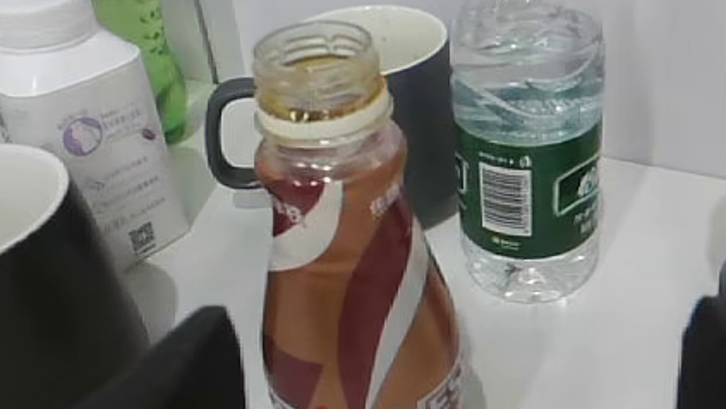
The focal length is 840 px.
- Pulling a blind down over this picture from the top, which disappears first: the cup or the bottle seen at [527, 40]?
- The bottle
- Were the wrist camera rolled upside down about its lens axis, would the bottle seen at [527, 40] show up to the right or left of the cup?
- Left
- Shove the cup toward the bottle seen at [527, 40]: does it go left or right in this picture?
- Right
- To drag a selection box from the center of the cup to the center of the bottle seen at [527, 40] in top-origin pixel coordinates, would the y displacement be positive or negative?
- Negative
